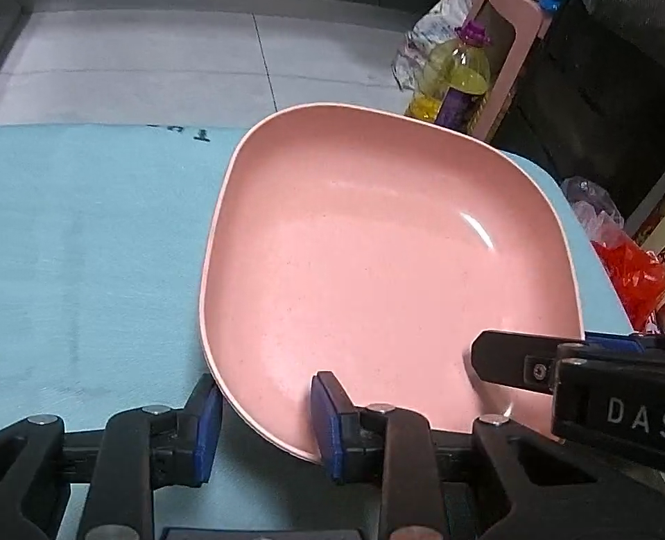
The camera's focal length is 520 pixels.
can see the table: yes
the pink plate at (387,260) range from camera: 20.3 cm
